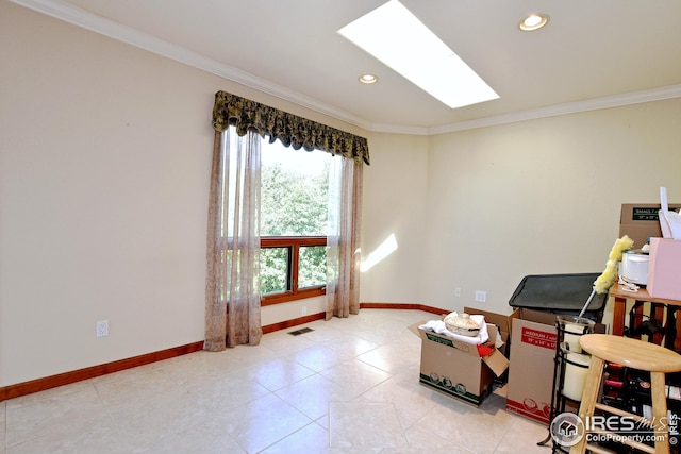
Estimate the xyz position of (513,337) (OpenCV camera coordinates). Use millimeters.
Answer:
(1168, 748, 2082)

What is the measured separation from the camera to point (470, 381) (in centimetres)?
212

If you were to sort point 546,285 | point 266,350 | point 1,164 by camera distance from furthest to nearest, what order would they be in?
point 266,350 > point 546,285 > point 1,164

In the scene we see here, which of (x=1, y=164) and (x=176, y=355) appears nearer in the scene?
(x=1, y=164)

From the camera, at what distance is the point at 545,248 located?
3.43m

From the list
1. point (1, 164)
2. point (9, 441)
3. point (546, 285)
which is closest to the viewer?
point (9, 441)

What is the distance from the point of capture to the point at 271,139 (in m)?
3.14

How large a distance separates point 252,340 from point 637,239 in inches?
124

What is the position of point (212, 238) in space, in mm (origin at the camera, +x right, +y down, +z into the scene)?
(-1164, 106, 2799)

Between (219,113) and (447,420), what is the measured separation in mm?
2977

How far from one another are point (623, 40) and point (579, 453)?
259 centimetres

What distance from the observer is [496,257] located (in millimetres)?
3779

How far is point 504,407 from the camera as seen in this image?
2129 mm

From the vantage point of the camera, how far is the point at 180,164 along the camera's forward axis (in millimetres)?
2664

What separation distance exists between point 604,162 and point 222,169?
376cm

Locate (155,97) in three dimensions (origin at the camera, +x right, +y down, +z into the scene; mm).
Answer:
(-1502, -1056, 2508)

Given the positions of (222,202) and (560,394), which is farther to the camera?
(222,202)

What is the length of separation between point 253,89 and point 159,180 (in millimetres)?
1280

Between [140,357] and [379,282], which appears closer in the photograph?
[140,357]

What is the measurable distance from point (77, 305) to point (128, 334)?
0.42 metres

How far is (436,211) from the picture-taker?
4305mm

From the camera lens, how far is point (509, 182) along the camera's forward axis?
369cm

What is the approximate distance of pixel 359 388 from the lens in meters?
2.30
